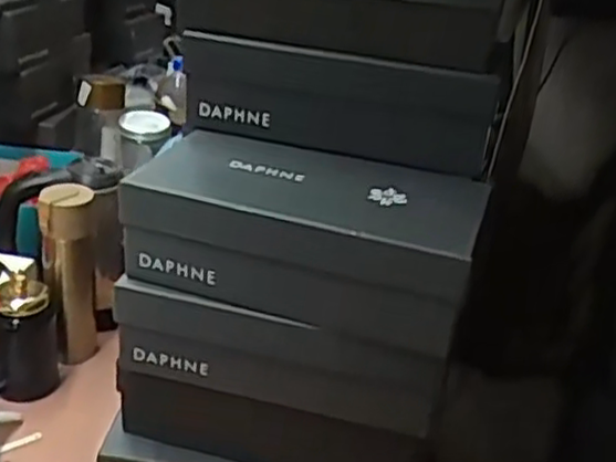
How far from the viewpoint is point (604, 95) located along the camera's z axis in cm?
104.9

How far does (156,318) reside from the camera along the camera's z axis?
2.263 feet

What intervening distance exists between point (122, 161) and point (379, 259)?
876 mm

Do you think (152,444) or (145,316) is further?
(152,444)

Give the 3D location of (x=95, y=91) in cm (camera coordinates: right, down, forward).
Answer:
(-35.6, -23.5, 130.5)

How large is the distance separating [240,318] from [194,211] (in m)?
0.103

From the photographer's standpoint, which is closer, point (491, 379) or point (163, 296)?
point (163, 296)

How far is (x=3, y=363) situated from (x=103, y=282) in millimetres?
207

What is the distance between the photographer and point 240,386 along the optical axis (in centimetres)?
69.8

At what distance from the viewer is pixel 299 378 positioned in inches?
26.55

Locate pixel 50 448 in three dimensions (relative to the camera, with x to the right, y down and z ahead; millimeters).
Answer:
(-296, 250, 895)

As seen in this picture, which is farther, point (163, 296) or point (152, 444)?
point (152, 444)

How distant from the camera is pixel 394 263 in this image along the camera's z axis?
60.1cm

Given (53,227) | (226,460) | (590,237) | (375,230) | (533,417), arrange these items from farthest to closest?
(533,417) → (590,237) → (53,227) → (226,460) → (375,230)

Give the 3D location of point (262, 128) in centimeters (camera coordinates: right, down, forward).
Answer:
(-4.4, -10.0, 75.8)

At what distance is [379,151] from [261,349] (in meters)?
0.215

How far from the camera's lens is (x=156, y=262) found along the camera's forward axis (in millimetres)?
674

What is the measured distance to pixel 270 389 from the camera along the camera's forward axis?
27.09 inches

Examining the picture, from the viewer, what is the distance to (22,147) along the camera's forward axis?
4.191 feet

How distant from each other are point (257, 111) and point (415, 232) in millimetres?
211

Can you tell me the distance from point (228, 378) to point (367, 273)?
0.179m

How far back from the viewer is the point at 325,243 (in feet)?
2.008

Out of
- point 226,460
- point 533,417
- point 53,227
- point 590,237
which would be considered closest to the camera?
point 226,460
